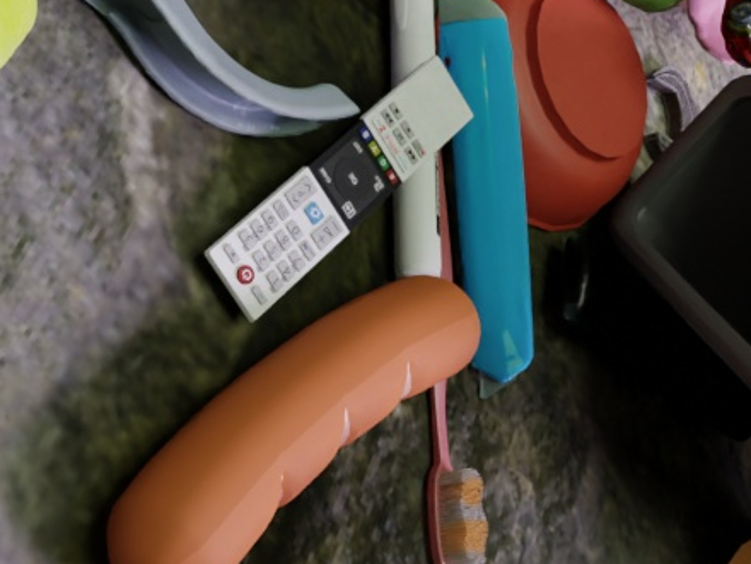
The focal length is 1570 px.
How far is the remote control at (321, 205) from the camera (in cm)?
53.8
